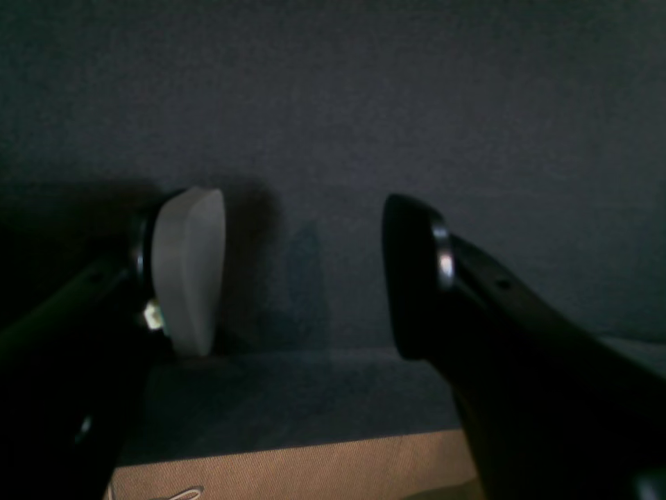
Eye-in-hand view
Is the spot at pixel column 208, row 86 farther from the camera than the spot at pixel column 642, row 60, or is it the other way around? Answer: the spot at pixel column 642, row 60
Camera distance of the spot at pixel column 304, row 343? Answer: 7.2 inches
Can you see whether the spot at pixel column 311, row 446 or the spot at pixel column 198, row 76 is farther from the camera? Answer: the spot at pixel column 311, row 446
Please report the distance between the lens and the spot at pixel column 551, row 101. Answer: 7.9 inches
Looking at this photo, what's the depth of the spot at pixel column 73, row 157? Answer: 5.0 inches
